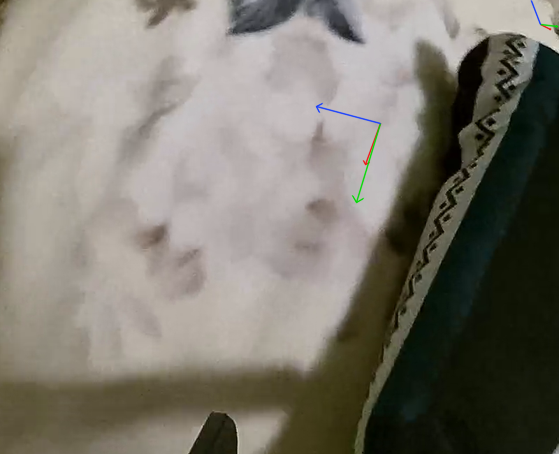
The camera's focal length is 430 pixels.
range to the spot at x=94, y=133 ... 131 millimeters.
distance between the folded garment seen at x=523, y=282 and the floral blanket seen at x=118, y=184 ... 139 millimeters.
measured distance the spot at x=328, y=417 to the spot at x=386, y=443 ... 33 millimeters.
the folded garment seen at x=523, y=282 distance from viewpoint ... 129 millimeters.
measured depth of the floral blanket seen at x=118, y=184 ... 130 millimeters.
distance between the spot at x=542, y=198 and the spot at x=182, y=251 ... 130 millimeters.
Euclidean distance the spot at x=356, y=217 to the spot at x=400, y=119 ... 54 millimeters.
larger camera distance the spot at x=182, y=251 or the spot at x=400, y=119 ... The spot at x=400, y=119.
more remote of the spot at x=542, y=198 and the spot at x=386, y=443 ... The spot at x=542, y=198.
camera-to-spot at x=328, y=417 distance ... 140 millimeters.
